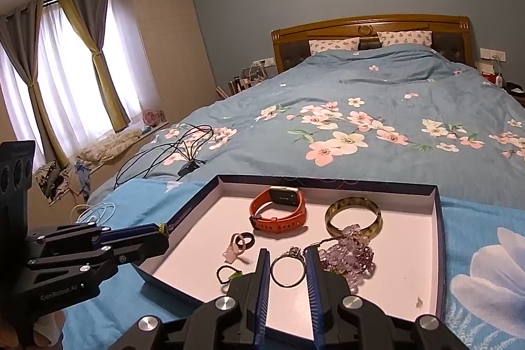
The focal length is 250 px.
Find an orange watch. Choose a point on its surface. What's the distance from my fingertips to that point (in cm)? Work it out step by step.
Where the fingertips would meet: pixel (288, 263), depth ≈ 12.9 cm
Orange watch: pixel (288, 196), depth ≈ 30.7 cm
Ahead = object depth - fingertip depth = 30.7 - 12.9 = 17.8 cm
Right of the fingertips ≈ 0.1 cm
Down from the fingertips ≈ -3.4 cm
Total distance = √(ahead² + right² + down²) = √(17.8² + 0.1² + (-3.4)²) = 18.1 cm
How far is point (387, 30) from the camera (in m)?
1.612
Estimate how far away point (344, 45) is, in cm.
174.9
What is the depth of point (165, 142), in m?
1.011
